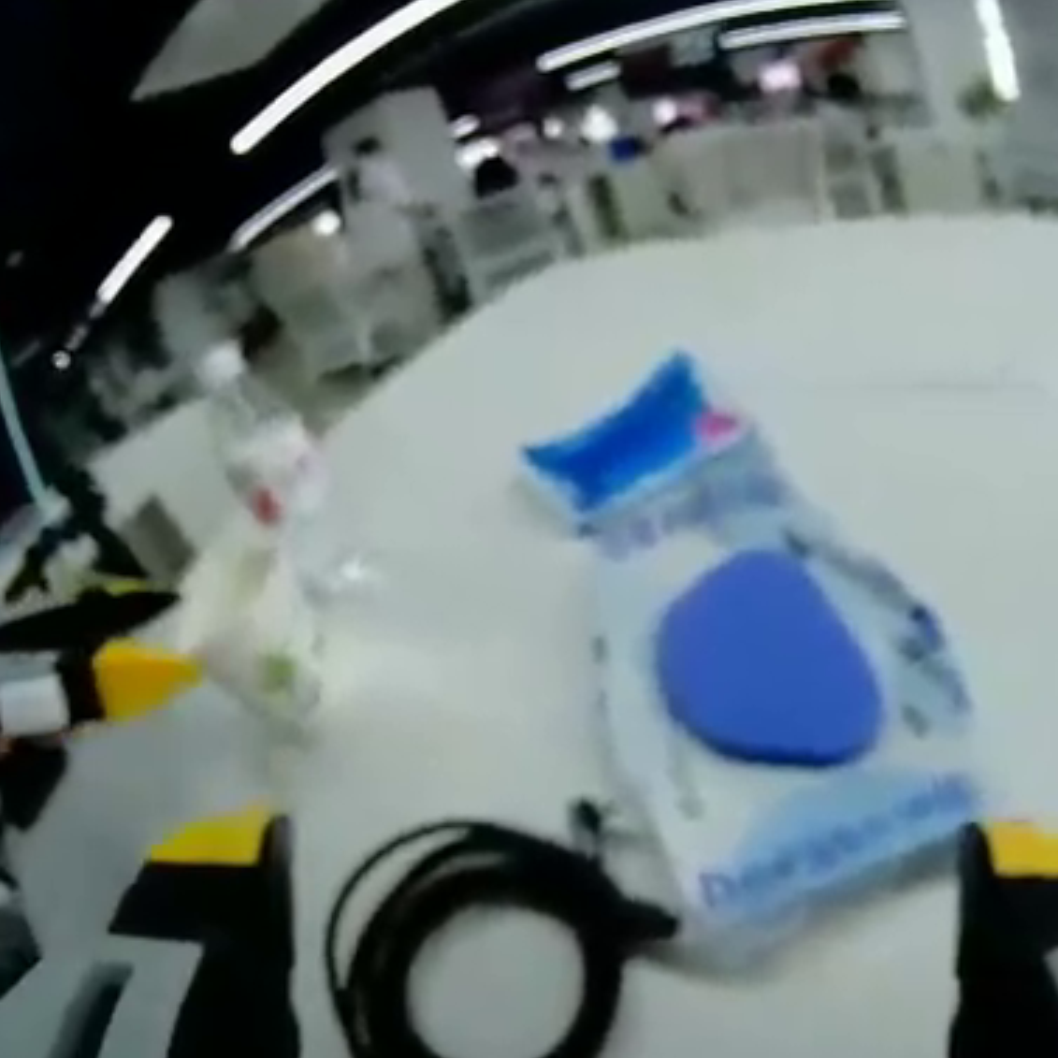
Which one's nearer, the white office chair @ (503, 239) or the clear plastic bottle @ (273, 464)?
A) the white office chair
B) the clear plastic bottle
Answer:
B
